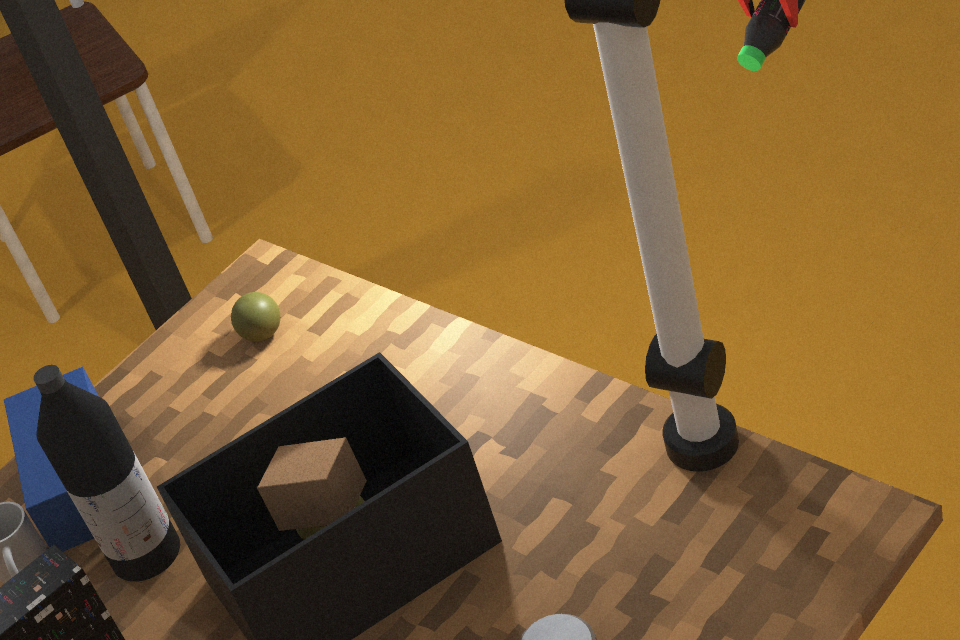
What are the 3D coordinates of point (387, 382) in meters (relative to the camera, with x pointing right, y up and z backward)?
(-0.110, -0.074, -2.022)

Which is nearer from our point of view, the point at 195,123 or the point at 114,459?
the point at 114,459

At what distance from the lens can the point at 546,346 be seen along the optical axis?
333.0 centimetres

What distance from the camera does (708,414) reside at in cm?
194.3

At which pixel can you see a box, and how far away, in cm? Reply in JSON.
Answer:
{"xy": [311, 483], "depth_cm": 187.6}

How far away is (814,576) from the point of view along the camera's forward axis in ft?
6.012

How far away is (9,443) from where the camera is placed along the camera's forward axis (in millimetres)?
3486

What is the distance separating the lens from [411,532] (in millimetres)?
1881

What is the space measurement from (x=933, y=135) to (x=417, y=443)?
1.866m

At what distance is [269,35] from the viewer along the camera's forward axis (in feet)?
14.577

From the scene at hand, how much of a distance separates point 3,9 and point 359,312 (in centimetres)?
106.1

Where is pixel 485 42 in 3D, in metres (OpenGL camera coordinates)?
(0.013, 0.680, -4.181)

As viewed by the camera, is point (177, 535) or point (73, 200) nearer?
point (177, 535)

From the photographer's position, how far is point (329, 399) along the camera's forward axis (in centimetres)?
198.6

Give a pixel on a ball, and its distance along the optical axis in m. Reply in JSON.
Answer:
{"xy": [255, 316], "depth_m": 2.287}

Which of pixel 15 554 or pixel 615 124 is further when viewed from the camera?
pixel 15 554

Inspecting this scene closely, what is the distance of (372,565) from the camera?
187.4cm

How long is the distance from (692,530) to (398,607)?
34.3 centimetres

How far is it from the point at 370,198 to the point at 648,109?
2.191 m
